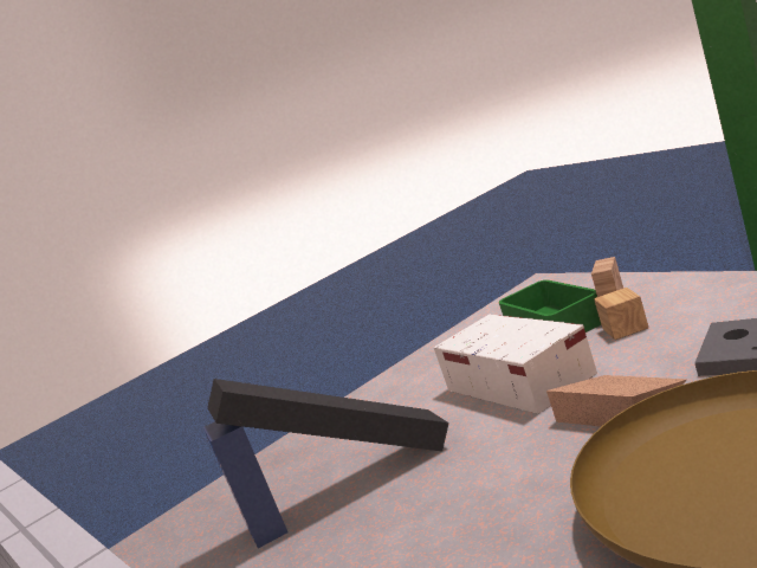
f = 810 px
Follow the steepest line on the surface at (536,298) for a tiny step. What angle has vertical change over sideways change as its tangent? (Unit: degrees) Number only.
90
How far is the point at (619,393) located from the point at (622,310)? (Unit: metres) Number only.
0.194
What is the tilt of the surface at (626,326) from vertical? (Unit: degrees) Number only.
0
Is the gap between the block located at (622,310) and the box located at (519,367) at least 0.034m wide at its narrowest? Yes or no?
Yes
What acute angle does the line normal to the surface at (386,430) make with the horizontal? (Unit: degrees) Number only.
0
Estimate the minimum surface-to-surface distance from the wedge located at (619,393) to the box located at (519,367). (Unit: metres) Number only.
0.010
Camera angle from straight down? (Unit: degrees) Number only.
76
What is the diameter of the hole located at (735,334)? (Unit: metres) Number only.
0.023
